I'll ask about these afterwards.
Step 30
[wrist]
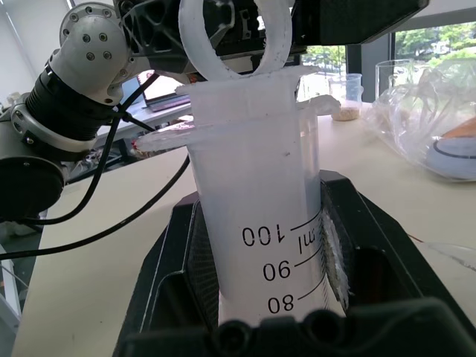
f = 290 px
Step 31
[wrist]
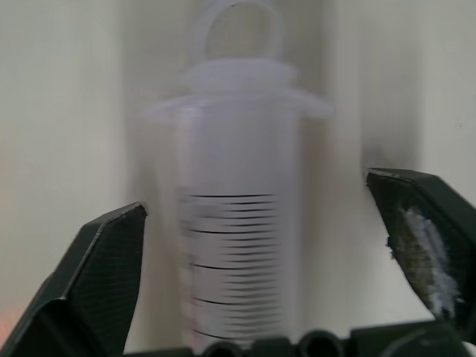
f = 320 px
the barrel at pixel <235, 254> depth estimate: 0.09 m
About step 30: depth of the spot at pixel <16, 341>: 0.25 m
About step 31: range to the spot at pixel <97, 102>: 0.11 m
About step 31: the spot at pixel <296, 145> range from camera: 0.11 m
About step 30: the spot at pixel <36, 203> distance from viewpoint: 0.24 m
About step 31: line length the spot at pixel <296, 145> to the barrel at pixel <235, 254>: 0.04 m
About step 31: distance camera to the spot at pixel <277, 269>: 0.09 m
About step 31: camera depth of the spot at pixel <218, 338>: 0.09 m
